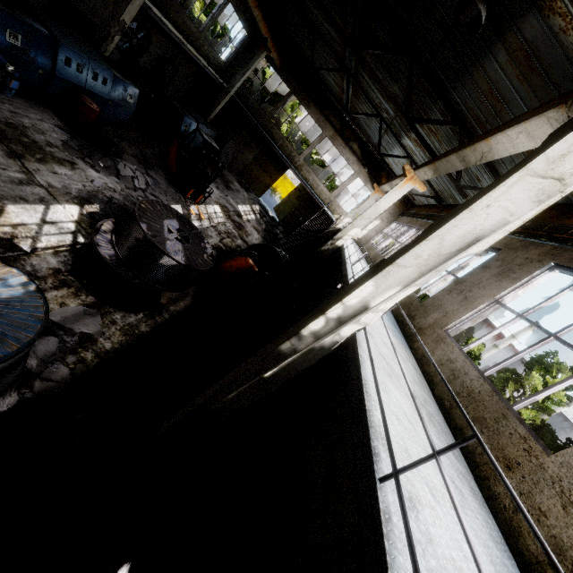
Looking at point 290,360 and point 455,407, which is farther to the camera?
point 455,407

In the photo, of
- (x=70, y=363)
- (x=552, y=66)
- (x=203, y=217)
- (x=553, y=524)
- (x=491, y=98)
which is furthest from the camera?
(x=203, y=217)

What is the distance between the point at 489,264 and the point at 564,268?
79.7 inches

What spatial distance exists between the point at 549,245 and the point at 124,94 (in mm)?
14685

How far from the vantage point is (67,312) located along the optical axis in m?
5.32

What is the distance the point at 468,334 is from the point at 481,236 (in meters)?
58.2

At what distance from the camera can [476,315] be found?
22.1 ft

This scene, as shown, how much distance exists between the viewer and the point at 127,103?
1139 cm

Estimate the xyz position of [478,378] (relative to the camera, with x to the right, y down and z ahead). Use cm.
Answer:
(343, 164, 512)

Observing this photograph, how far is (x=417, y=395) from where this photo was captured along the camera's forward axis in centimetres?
446

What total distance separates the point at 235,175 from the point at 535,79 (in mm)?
20879

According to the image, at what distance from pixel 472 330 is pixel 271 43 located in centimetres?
5192

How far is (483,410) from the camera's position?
456cm

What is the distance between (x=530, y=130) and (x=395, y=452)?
5.17 metres

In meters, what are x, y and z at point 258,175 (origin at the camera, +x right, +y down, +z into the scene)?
(-2.48, -9.71, 25.17)

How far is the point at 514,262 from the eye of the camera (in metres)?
7.20

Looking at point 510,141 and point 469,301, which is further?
point 469,301

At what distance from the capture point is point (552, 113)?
3861mm

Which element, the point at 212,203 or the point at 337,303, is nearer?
the point at 337,303

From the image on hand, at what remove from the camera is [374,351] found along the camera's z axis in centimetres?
405

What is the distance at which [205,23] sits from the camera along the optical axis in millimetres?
18234

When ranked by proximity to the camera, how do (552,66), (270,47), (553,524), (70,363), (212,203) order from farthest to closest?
(270,47) > (212,203) > (552,66) > (70,363) > (553,524)

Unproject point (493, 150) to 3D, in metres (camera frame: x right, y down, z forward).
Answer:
(4.05, -2.65, 5.59)
